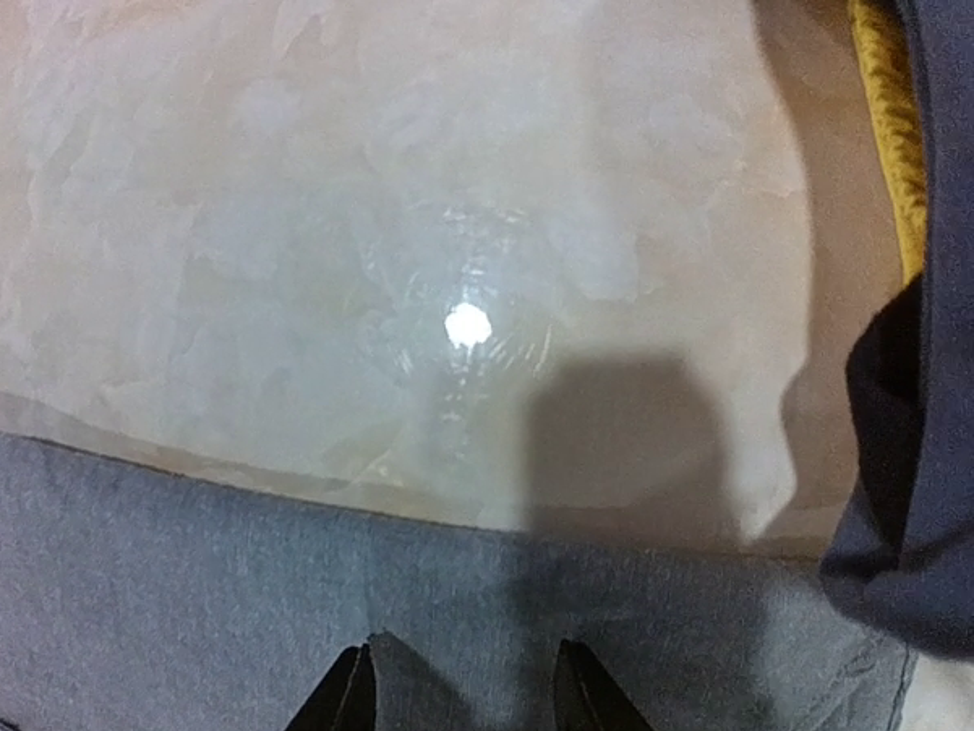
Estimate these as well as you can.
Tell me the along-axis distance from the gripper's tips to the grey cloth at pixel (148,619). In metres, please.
0.013 metres
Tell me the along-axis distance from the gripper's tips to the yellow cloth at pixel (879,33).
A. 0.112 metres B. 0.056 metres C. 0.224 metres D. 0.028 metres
D
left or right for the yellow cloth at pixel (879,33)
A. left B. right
B
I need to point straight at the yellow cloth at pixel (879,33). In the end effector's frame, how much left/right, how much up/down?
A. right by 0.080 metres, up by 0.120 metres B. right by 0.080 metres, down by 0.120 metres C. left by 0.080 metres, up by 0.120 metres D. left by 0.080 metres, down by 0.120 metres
A
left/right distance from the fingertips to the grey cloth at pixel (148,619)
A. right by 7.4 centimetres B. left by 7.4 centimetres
B
